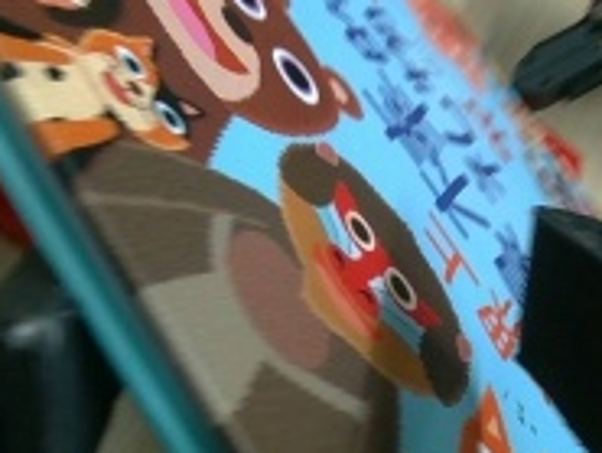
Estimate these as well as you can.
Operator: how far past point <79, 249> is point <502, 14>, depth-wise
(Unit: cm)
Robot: It's 29.6 centimeters farther away.
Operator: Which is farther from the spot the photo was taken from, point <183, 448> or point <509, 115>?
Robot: I'd go with point <509, 115>.
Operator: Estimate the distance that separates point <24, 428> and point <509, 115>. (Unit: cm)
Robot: About 24.2 centimeters, straight-line.
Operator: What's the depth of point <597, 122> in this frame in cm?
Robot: About 37.0 centimeters from the camera.
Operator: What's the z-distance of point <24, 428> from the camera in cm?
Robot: 6.7 centimeters or so.
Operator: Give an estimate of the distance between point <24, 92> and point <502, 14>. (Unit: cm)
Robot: That's roughly 32.6 centimeters.
